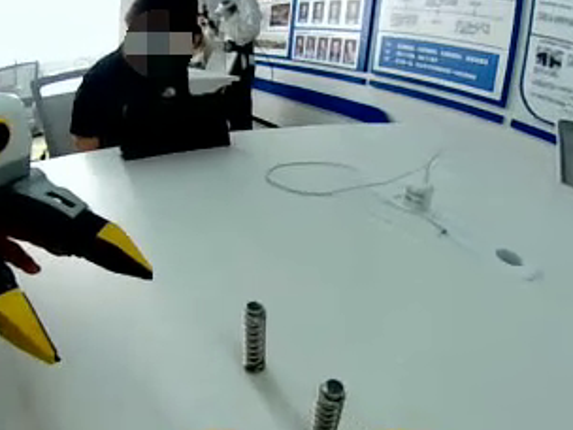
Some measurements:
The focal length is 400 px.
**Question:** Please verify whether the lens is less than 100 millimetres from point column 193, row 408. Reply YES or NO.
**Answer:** NO

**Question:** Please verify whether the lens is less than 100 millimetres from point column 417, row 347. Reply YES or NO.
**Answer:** NO

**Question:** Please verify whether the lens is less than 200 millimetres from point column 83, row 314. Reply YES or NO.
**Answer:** NO

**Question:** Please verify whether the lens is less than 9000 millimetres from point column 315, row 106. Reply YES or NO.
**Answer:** YES

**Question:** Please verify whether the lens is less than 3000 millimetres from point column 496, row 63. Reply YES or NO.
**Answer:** YES

